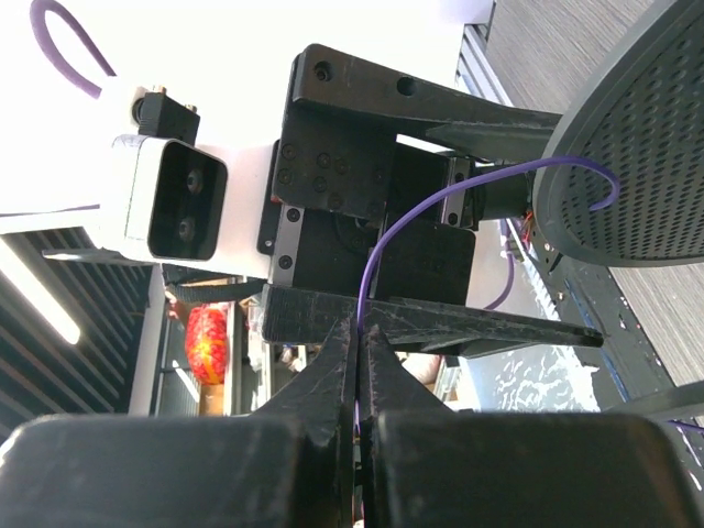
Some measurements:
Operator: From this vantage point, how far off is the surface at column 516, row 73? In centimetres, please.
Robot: 55.9 centimetres
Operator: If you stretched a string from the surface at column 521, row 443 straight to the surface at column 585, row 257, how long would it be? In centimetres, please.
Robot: 16.1 centimetres
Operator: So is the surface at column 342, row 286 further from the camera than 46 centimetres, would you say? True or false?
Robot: false
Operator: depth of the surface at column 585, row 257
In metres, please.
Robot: 0.174 metres
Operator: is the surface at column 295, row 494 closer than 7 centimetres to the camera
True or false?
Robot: true
